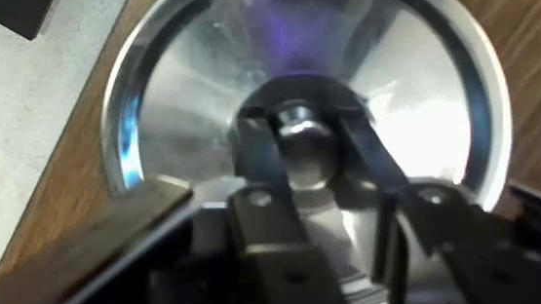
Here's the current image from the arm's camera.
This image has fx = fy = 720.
point-to-point distance pixel (x=58, y=9)–the lid at (x=300, y=20)	86.6 cm
pixel (x=176, y=100) / pixel (x=199, y=254) distance	6.8 cm
lens-to-lid at (x=300, y=20) distance	17.6 cm
depth of pixel (x=530, y=149)	20.0 cm
deeper object, pixel (x=199, y=254) vs pixel (x=264, y=102)	pixel (x=264, y=102)
viewer distance to pixel (x=264, y=70)	17.9 cm
distance from pixel (x=264, y=102) to pixel (x=203, y=85)	1.7 cm
